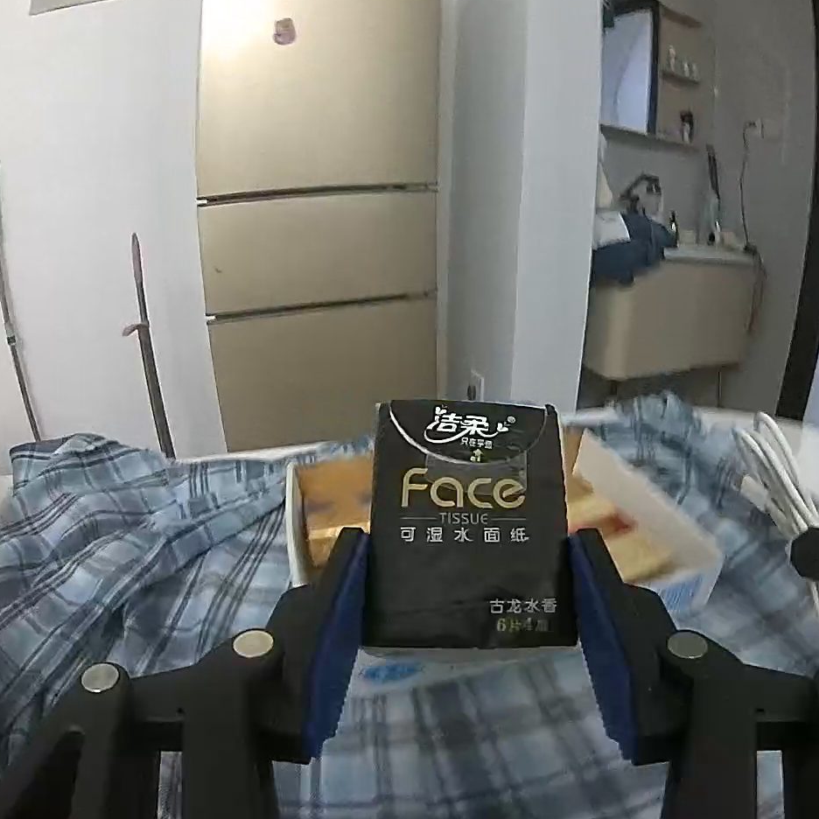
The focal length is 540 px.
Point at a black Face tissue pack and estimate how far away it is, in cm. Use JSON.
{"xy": [467, 568], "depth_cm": 11.8}
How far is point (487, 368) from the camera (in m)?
1.615
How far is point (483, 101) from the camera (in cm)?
138.7
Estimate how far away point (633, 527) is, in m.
0.344
